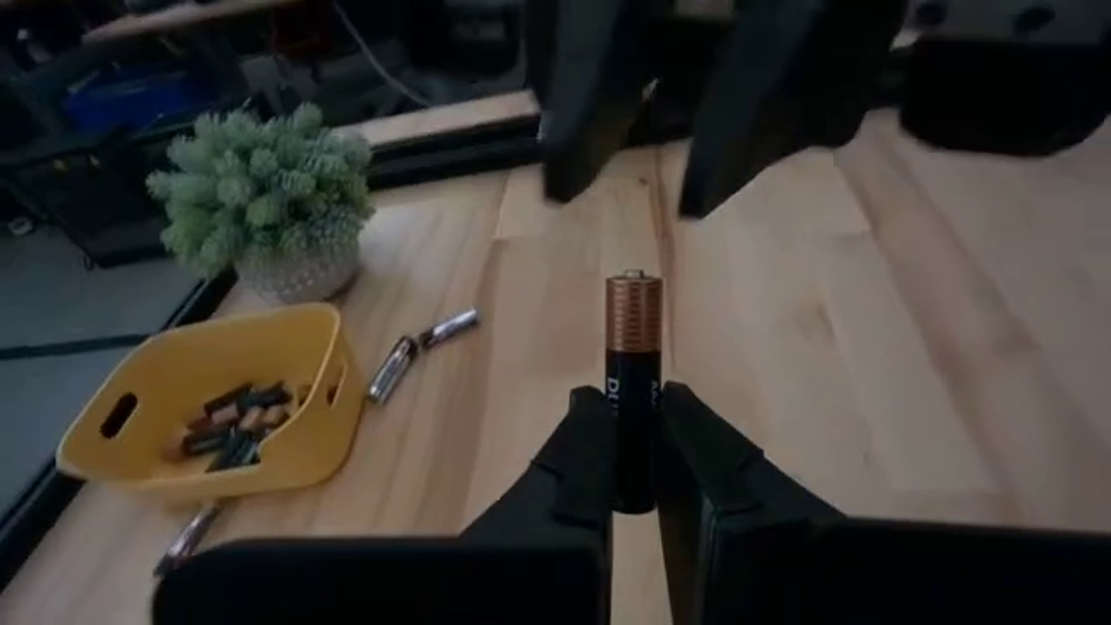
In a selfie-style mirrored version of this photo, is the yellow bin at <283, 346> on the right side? yes
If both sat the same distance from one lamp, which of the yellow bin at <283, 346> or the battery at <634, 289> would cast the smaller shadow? the battery
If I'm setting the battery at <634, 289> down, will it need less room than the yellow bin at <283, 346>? yes
